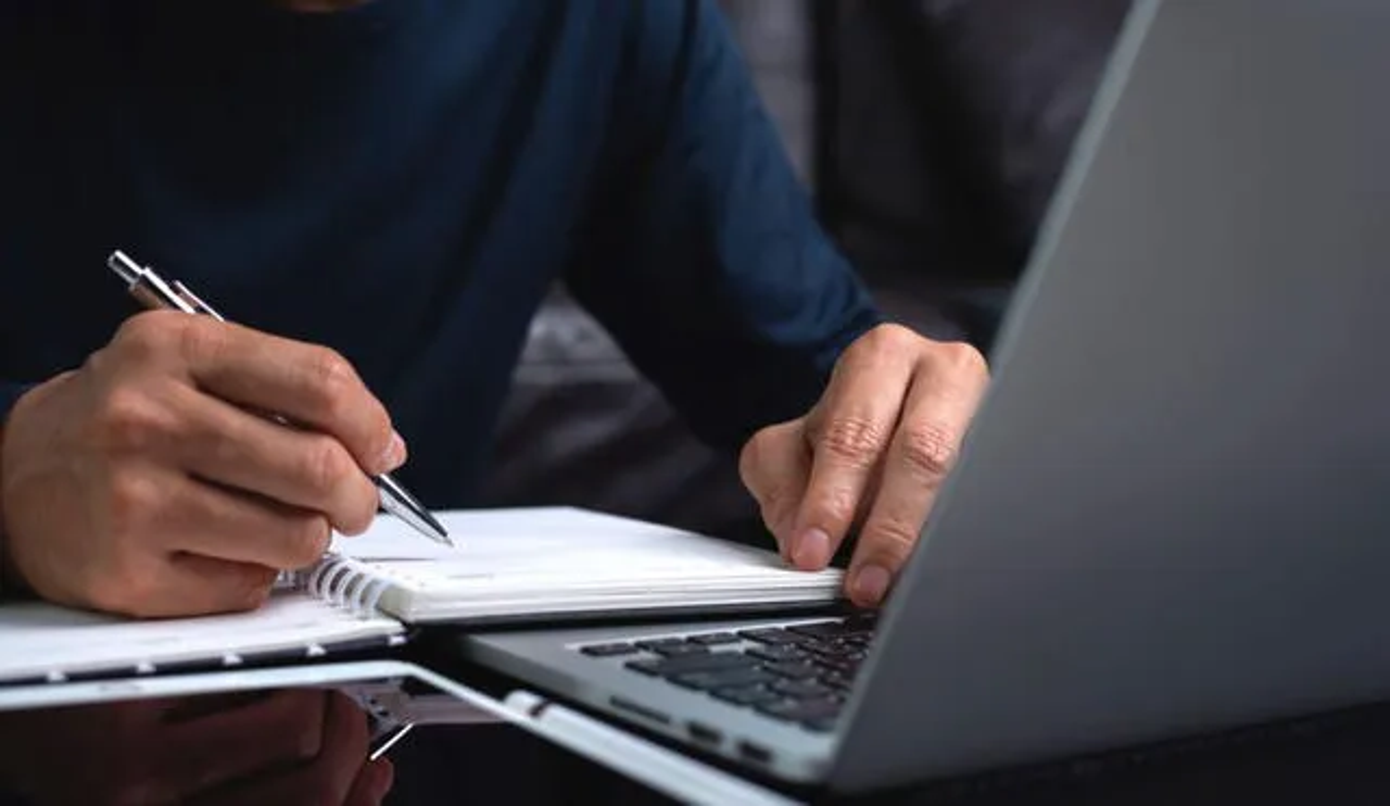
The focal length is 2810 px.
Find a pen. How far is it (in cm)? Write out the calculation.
Pixel: (190, 303)
Edge pixels: (116, 250), (450, 542)
Size in pixels = sqrt((450 - 116)**2 + (542 - 250)**2) = 444 px
Physical size ~ 14.1 cm
Depth = focal length * physical size / size in pixels = 2810 * 14.1 / 444 = 89.2 cm
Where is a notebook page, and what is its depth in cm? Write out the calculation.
Pixel: (570, 565)
Edge pixels: (335, 548), (839, 574)
Size in pixels = sqrt((839 - 335)**2 + (574 - 548)**2) = 505 px
Physical size ~ 15.7 cm
Depth = focal length * physical size / size in pixels = 2810 * 15.7 / 505 = 87.4 cm
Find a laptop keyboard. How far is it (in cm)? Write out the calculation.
Pixel: (759, 665)
Edge pixels: (578, 650), (856, 670)
Size in pixels = sqrt((856 - 578)**2 + (670 - 650)**2) = 279 px
Physical size ~ 7.4 cm
Depth = focal length * physical size / size in pixels = 2810 * 7.4 / 279 = 74.5 cm
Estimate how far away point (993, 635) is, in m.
0.65
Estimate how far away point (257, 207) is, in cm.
125.5
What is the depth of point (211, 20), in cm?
122.3
